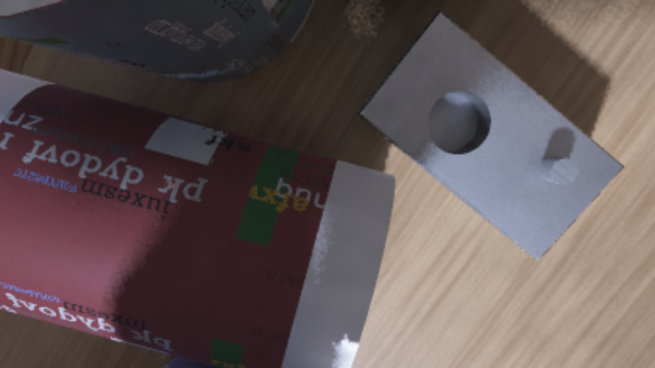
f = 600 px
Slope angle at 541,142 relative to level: 0 degrees
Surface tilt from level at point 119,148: 46 degrees
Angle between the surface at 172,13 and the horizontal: 90 degrees
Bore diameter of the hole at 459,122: 1.6 centimeters
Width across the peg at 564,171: 0.6 centimeters
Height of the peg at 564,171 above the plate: 0.9 centimeters
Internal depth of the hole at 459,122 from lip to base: 1.6 centimeters
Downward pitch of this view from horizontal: 84 degrees
